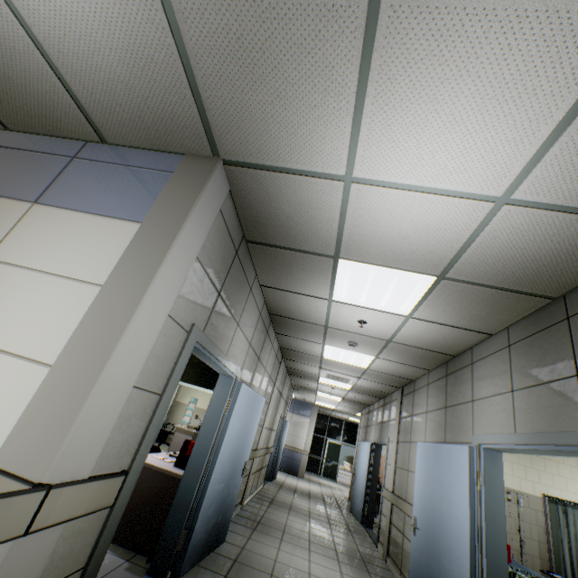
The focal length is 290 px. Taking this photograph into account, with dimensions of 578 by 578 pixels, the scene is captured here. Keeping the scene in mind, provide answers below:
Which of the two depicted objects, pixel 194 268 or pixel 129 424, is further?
pixel 194 268

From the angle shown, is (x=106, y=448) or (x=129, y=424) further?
(x=129, y=424)

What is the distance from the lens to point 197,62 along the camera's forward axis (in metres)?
1.63

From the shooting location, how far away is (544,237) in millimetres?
2037

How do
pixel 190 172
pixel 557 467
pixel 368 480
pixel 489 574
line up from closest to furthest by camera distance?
pixel 190 172 < pixel 489 574 < pixel 557 467 < pixel 368 480

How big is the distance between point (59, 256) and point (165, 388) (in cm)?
114

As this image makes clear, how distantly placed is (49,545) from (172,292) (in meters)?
1.37

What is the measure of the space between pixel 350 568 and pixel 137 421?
5033 mm

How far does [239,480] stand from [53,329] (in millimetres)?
3884

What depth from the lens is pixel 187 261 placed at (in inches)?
80.0

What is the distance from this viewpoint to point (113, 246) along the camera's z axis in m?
1.90

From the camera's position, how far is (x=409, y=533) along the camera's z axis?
4.73m

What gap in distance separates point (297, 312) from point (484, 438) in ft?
8.99

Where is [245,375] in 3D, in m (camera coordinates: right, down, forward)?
(-0.65, 1.27, 4.27)

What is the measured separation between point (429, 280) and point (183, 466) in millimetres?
3692

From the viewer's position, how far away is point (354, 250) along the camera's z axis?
2750mm

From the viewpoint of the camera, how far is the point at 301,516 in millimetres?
6934

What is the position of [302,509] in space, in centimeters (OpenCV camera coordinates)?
(34, 578, 757)

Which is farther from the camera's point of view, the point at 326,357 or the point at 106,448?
the point at 326,357

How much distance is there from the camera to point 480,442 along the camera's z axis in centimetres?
328

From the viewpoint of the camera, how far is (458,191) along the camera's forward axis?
1.92 metres

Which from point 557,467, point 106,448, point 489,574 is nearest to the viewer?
point 106,448

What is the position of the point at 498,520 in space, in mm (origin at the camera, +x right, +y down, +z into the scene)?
(2137, 2358, 2941)
